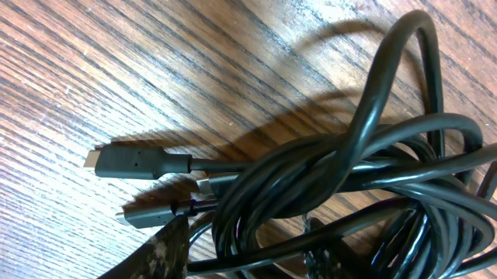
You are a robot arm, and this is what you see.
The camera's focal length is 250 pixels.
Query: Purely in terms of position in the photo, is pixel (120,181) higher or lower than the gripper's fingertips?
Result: higher
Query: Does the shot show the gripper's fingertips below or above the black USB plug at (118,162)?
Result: below
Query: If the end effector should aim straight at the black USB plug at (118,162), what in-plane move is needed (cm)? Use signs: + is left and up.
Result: [4.8, 2.3]
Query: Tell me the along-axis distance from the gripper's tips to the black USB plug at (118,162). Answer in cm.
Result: 1.0
